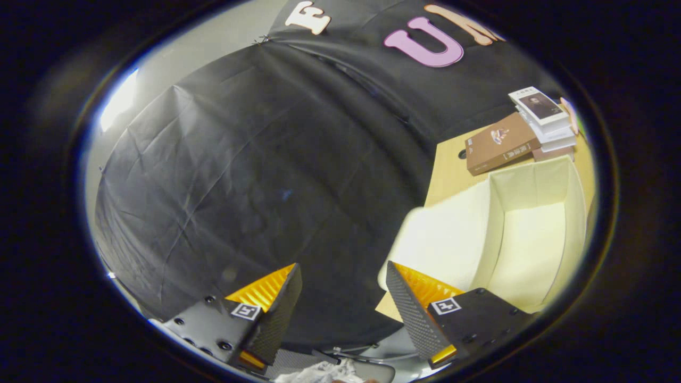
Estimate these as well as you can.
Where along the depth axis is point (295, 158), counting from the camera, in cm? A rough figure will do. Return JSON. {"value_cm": 58}
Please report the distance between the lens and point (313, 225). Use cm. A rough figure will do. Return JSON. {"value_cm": 57}
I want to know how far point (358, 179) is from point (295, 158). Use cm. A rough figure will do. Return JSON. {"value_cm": 26}
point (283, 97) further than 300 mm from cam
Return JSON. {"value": true}
